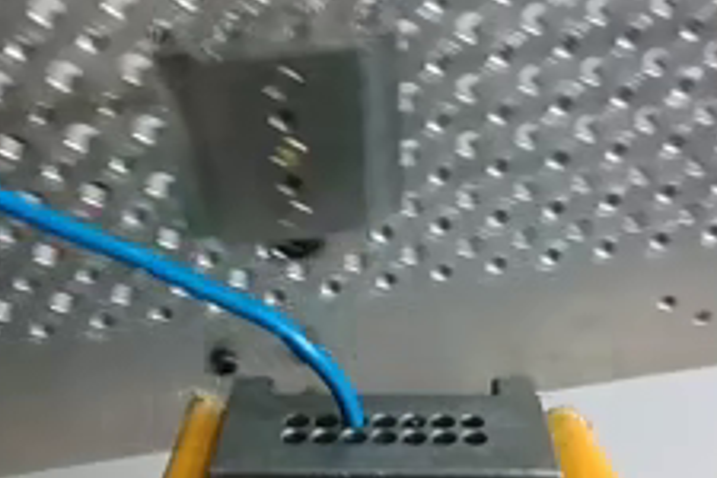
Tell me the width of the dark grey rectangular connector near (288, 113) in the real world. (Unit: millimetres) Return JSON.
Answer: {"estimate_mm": 38}
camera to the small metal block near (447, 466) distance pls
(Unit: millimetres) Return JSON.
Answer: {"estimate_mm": 112}
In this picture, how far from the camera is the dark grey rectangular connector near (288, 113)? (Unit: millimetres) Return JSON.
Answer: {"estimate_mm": 172}
